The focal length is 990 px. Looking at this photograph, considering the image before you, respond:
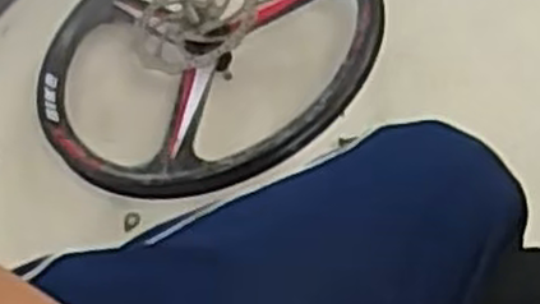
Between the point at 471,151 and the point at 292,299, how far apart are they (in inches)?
5.92

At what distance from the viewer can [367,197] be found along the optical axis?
55.0cm

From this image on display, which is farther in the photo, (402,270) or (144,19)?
(144,19)

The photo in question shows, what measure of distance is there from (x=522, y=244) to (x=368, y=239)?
10.3cm

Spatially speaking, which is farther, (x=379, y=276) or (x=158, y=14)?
(x=158, y=14)

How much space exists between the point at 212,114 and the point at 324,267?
2.423 feet

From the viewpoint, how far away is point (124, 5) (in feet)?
4.053

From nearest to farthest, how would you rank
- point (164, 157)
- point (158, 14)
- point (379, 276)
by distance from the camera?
1. point (379, 276)
2. point (164, 157)
3. point (158, 14)

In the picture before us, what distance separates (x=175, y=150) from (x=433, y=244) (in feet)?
1.889

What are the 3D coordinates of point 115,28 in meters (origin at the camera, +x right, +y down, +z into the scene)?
(-0.189, -0.152, 1.233)

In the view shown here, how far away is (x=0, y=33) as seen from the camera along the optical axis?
131.9cm

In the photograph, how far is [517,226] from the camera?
1.881 ft

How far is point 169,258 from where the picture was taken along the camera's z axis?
52.1 cm

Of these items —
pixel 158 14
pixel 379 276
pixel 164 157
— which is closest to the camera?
pixel 379 276

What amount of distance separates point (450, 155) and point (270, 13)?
0.623m

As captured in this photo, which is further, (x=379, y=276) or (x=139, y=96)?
(x=139, y=96)

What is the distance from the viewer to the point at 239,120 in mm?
1241

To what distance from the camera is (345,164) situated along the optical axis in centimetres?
57.4

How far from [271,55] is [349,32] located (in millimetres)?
100

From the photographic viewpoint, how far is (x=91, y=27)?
123.4cm

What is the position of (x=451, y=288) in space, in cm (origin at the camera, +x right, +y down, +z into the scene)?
(9.6, 7.2, 52.7)

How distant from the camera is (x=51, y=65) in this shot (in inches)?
47.30

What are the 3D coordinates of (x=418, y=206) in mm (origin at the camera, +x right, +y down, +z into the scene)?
(82, 30, 547)
